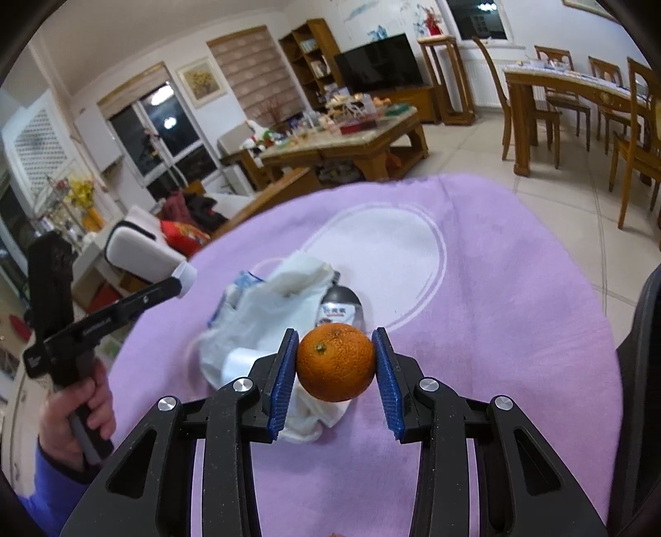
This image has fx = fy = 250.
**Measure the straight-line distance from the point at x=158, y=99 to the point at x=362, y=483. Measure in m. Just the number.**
4.105

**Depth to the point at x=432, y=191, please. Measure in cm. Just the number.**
27.4

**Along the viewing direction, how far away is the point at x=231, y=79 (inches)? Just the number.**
109.4

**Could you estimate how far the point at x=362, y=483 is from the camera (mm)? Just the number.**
117

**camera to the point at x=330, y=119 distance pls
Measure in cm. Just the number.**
196.6

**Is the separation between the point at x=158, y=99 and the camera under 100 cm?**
no

